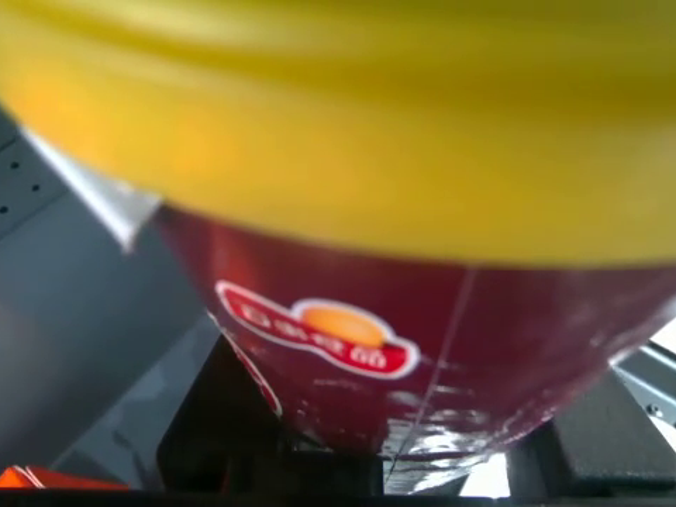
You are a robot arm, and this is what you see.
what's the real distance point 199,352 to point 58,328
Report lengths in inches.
3.6in
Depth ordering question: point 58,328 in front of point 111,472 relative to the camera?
Nope
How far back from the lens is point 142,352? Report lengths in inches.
11.3in
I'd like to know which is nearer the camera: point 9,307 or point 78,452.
Point 78,452
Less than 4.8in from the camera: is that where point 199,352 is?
Nope
